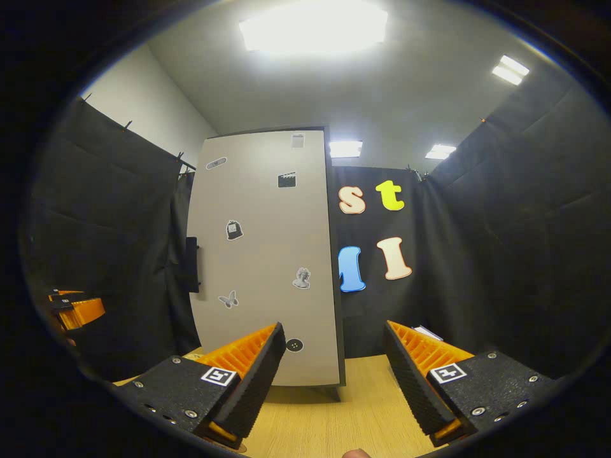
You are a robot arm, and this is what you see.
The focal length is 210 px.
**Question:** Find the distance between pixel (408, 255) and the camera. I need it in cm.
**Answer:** Around 104.3cm.

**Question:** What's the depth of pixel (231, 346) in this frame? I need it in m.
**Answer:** Around 0.090m.

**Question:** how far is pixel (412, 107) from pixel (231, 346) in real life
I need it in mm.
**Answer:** Around 2815mm.

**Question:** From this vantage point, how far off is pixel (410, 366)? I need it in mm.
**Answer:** Around 68mm.

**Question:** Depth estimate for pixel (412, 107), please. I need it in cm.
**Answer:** Around 182.0cm.

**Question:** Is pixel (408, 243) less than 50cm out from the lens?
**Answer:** No.

